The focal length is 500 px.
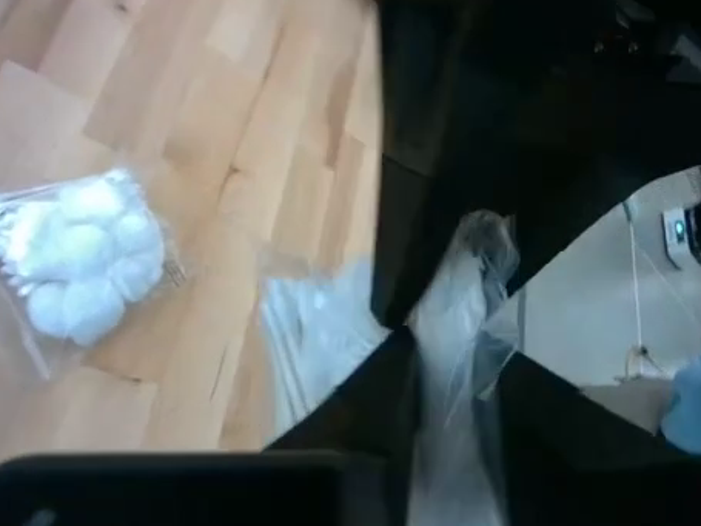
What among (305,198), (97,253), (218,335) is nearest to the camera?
(97,253)

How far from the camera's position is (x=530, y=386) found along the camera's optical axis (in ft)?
0.245

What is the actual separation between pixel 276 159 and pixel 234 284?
0.106m

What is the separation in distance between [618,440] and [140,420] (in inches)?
11.14

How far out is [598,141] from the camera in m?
0.100

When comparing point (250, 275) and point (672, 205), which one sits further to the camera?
point (672, 205)

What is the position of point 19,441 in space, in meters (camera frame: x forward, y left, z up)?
(0.251, 0.156, -0.085)

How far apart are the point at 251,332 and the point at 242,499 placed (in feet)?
1.046

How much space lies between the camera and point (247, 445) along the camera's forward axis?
0.330 meters

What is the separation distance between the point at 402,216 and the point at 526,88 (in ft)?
0.110

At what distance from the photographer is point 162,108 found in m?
0.335

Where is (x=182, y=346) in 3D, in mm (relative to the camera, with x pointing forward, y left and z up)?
(313, 101, -50)

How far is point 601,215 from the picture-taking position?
10.9 centimetres

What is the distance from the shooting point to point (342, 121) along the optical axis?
45.2cm

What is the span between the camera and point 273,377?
0.354m

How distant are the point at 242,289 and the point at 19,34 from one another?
18.7cm

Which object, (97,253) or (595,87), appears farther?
(97,253)

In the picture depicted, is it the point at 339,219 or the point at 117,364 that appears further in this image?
the point at 339,219

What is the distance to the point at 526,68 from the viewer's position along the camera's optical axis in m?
0.085

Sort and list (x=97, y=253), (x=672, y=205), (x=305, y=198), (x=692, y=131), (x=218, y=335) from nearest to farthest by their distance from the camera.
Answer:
1. (x=692, y=131)
2. (x=97, y=253)
3. (x=218, y=335)
4. (x=305, y=198)
5. (x=672, y=205)

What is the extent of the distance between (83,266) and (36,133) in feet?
0.265

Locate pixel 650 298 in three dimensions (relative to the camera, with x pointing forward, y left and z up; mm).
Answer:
(3730, -2380, -282)

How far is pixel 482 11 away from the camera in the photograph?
0.078m
